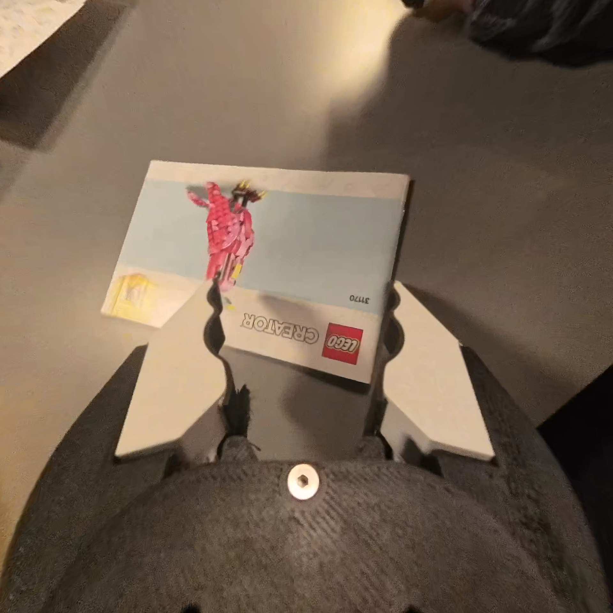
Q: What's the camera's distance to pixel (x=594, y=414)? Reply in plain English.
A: Somewhere near 14.3 centimetres.
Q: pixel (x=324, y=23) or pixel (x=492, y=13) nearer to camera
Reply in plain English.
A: Pixel (x=492, y=13).
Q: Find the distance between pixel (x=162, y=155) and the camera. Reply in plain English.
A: Estimated at 20.5 centimetres.
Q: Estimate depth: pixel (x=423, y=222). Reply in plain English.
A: Pixel (x=423, y=222) sits about 15.4 centimetres away.
